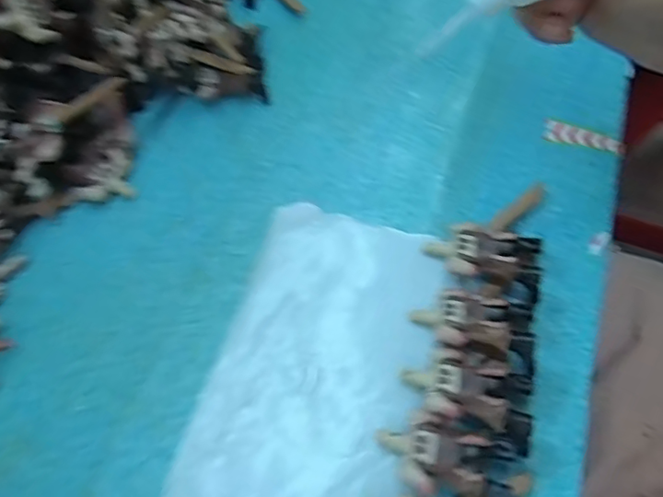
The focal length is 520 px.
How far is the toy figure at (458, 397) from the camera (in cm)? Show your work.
Endpoints: (403, 372), (531, 434)
Real size: about 6.9 cm
Apparent size = sqrt((531 - 403)^2 + (434 - 372)^2) = 142 px
Depth = focal length * real size / apparent size = 520 * 6.9 / 142 = 25.3 cm
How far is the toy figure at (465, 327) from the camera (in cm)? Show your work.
Endpoints: (410, 313), (534, 357)
Real size: about 6.8 cm
Apparent size = sqrt((534 - 410)^2 + (357 - 313)^2) = 132 px
Depth = focal length * real size / apparent size = 520 * 6.8 / 132 = 26.8 cm
